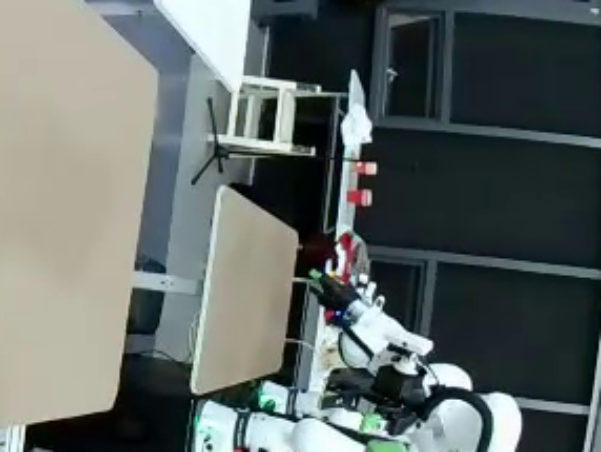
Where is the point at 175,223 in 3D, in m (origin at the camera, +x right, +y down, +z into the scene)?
(-0.613, -0.011, 3.729)

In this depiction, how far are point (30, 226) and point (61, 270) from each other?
0.113 meters

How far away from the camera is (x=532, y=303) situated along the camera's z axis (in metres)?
4.311

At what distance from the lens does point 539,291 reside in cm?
431.1

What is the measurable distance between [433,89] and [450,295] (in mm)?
1210

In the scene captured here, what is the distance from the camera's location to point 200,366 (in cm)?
202.0

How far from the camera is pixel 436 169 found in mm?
4472

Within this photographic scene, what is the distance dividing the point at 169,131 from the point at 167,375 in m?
1.606

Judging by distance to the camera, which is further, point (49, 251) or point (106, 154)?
point (106, 154)

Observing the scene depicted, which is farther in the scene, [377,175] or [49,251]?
[377,175]

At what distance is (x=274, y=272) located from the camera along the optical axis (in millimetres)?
2725

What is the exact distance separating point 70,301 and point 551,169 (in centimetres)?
379.9

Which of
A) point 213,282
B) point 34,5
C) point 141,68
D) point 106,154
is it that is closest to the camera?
point 34,5

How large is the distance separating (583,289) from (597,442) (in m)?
0.883

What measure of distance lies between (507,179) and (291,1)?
63.24 inches

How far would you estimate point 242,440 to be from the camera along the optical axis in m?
2.245

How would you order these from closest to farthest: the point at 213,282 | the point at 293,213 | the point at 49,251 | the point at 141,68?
the point at 49,251
the point at 141,68
the point at 213,282
the point at 293,213

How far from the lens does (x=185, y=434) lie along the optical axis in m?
2.040

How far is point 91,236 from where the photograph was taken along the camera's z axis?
1094 millimetres

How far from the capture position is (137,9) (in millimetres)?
1523

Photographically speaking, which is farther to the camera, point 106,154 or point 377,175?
point 377,175

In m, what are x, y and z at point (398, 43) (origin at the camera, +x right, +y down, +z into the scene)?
(0.619, -1.105, 4.562)

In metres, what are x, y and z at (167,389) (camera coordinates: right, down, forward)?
(-0.367, 0.460, 2.082)
